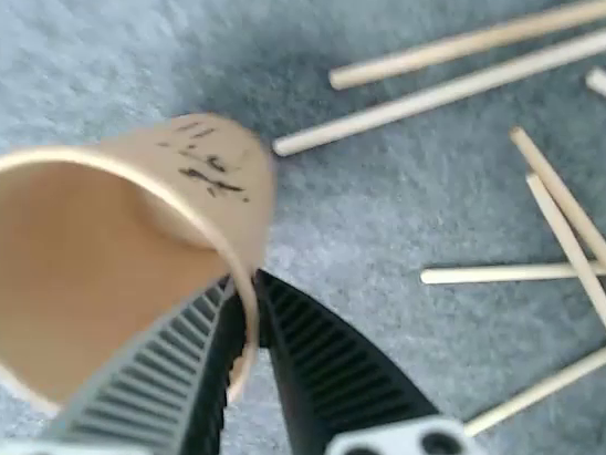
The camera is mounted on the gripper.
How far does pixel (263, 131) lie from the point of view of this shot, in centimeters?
Around 19.3 cm
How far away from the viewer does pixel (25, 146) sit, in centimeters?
Around 19.9 cm
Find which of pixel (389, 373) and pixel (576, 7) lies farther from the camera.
Pixel (576, 7)
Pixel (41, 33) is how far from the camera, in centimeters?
Around 18.6 cm
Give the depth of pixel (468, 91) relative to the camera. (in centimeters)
Around 18.8 cm
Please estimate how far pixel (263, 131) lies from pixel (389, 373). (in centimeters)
Around 12.3 cm
